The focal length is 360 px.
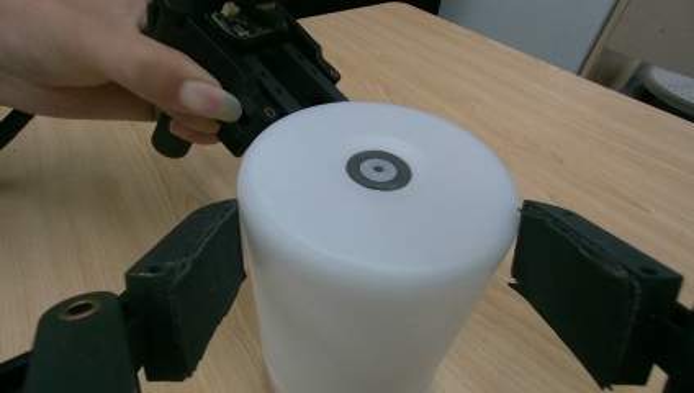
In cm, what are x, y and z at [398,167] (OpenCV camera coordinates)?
(1.4, -0.7, 9.3)

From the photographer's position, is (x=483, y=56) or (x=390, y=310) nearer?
(x=390, y=310)

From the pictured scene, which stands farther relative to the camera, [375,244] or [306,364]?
[306,364]

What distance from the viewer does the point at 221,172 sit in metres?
0.280

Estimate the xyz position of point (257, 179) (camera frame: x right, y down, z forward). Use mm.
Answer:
(-22, -4, 88)

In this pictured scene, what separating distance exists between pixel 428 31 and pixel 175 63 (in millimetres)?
464

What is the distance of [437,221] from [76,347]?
6.9 centimetres

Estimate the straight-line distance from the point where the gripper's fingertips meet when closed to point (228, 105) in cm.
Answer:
8.1

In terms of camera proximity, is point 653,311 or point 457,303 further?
point 457,303

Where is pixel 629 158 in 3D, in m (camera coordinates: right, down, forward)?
(0.259, -0.035, 0.323)

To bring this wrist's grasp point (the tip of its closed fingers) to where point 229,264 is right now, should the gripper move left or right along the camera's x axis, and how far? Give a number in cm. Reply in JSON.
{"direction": "left", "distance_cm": 3.7}

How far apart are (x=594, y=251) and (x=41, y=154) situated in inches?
14.53

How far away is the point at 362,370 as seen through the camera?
0.110 metres

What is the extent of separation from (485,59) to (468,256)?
1.498 feet

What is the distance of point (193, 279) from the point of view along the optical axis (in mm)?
68

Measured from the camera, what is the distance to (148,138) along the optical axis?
0.308 m

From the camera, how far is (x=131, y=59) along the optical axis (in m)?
0.141

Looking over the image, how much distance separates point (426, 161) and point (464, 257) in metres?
0.030

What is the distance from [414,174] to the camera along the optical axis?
0.092 m

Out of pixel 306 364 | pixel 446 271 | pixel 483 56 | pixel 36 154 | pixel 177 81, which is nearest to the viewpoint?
pixel 446 271

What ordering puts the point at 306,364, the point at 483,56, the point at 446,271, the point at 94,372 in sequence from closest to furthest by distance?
the point at 94,372 < the point at 446,271 < the point at 306,364 < the point at 483,56

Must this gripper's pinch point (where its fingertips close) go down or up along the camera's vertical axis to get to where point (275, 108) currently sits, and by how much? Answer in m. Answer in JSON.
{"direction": "up", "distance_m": 0.045}

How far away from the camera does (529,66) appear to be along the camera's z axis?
0.454 metres

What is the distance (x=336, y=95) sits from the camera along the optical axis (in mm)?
189

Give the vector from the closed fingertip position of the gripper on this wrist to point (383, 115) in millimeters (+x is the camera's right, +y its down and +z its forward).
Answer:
(3, -33, 2)

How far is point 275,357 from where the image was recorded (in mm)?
122

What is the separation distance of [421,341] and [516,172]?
0.779ft
